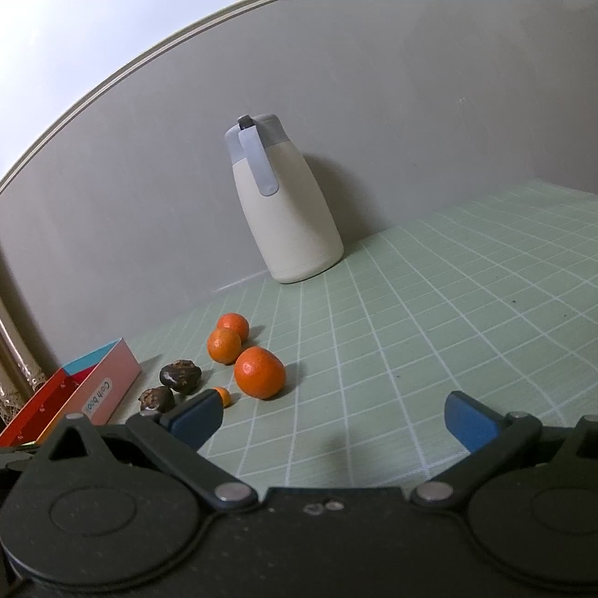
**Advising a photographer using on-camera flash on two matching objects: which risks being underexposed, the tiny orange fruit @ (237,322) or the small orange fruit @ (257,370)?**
the tiny orange fruit

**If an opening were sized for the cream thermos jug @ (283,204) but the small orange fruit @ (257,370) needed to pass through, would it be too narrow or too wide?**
too wide

